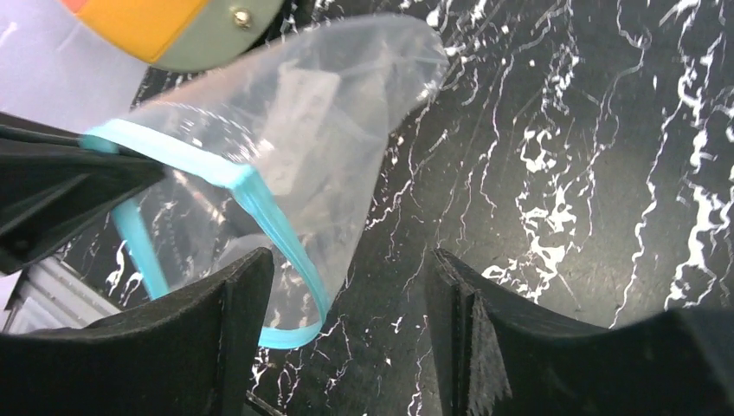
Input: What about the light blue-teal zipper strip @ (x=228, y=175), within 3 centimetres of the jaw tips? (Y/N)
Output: N
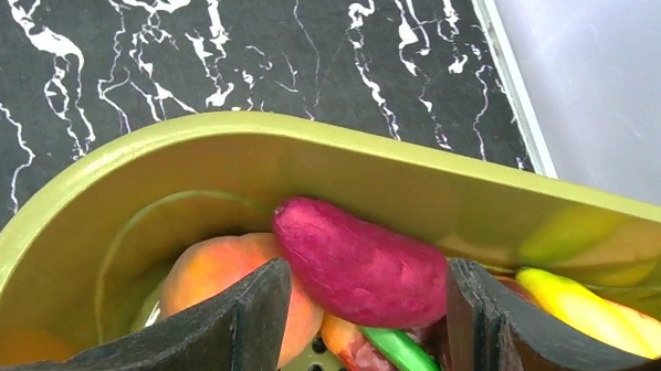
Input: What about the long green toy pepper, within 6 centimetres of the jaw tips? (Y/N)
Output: N
